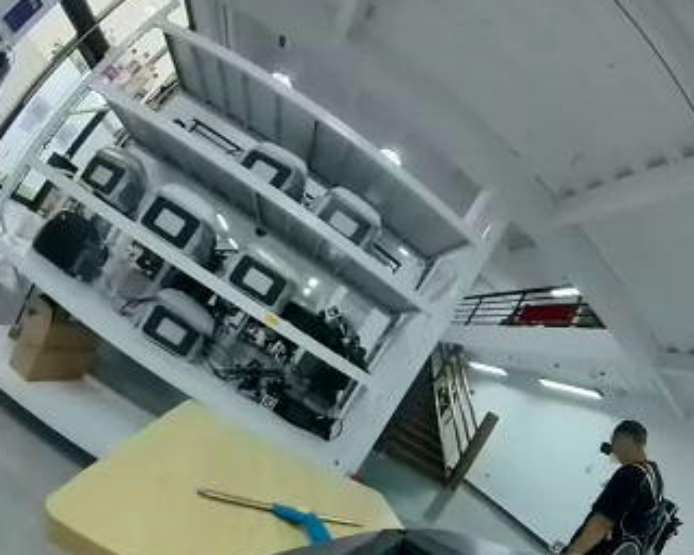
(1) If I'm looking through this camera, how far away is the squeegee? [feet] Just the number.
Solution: 1.4
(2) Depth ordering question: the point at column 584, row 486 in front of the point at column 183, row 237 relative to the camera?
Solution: no
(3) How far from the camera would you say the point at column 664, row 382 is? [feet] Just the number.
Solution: 8.0
